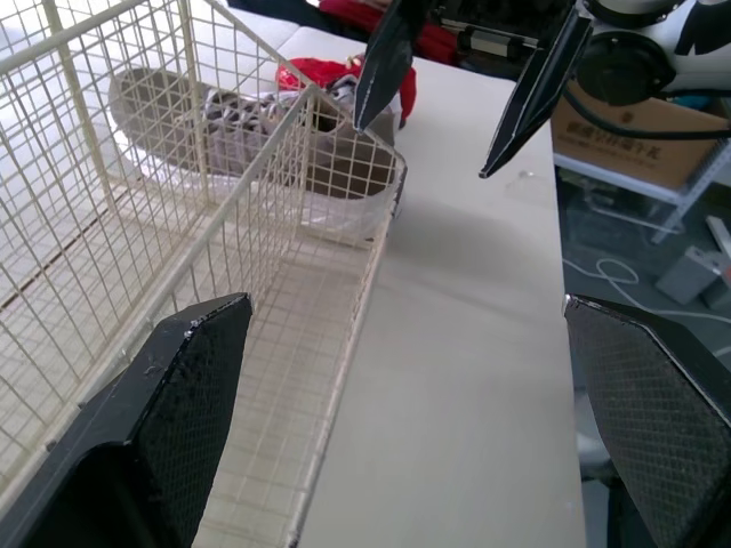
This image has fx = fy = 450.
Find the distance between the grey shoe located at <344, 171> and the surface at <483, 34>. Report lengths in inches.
6.1 inches
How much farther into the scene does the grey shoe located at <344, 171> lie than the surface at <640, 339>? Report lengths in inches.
10.4 inches
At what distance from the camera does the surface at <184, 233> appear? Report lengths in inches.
13.8 inches
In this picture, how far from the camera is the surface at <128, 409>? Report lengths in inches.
2.3 inches
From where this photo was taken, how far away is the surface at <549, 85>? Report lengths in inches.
6.3 inches
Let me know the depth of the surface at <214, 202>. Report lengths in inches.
14.6 inches
